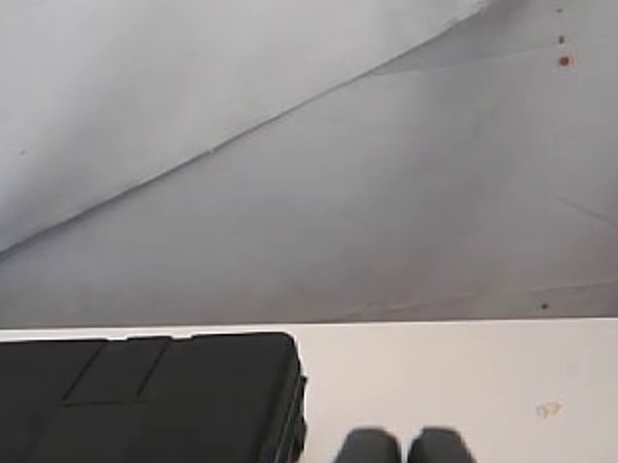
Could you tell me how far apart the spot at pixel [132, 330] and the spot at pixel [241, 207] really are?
27.6 cm
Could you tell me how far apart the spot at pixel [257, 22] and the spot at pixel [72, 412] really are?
49.9 cm
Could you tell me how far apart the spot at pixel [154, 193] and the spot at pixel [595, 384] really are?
52.6 cm
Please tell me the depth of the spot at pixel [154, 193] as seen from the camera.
99.0 cm
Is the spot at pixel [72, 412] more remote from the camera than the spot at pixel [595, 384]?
no
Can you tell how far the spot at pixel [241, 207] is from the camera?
98.6 cm
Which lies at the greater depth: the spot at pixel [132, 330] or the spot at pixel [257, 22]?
the spot at pixel [257, 22]
